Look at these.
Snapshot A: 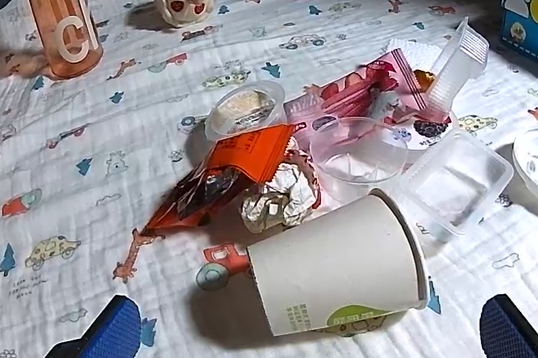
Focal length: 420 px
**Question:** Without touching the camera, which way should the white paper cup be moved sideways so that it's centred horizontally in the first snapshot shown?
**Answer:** Left

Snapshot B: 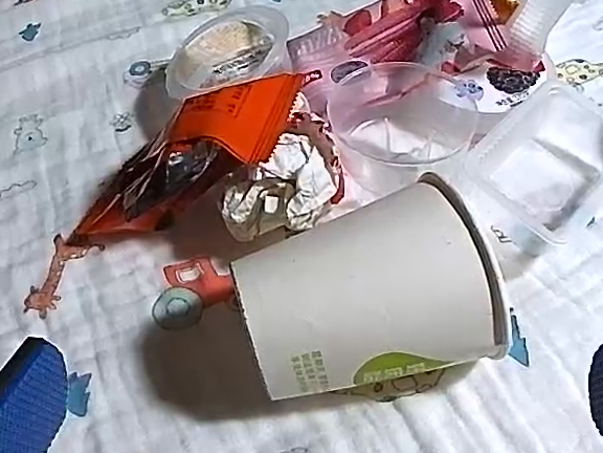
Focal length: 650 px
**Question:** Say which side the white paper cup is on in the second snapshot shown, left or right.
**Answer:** Right

